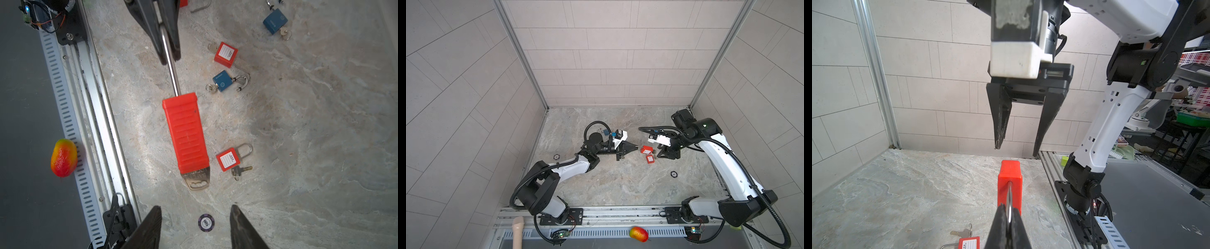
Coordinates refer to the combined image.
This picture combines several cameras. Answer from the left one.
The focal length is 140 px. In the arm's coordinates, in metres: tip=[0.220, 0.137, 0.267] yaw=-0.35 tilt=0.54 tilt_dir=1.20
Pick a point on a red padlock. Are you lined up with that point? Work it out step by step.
Red padlock: pixel (186, 133)
Going straight down, the gripper lands at: (189, 163)
Gap right in the picture ≈ -0.002 m
Gap up in the picture ≈ 0.050 m
Picture right, in the arm's axes = (cos(yaw), sin(yaw)) = (cos(-0.35), sin(-0.35)) = (0.939, -0.343)
Picture up, in the arm's axes = (-sin(yaw), cos(yaw)) = (0.343, 0.939)
Move = gap right × picture right + gap up × picture up = -0.002 × (0.939, -0.343) + 0.050 × (0.343, 0.939) = (0.015, 0.048) m
New position = tip + move = (0.220, 0.137) + (0.015, 0.048) = (0.235, 0.185) m
Distance to move = √(0.015² + 0.048²) = 0.050 m
Lined up (within 0.02 m)? 0.050 ≥ 0.02, so no
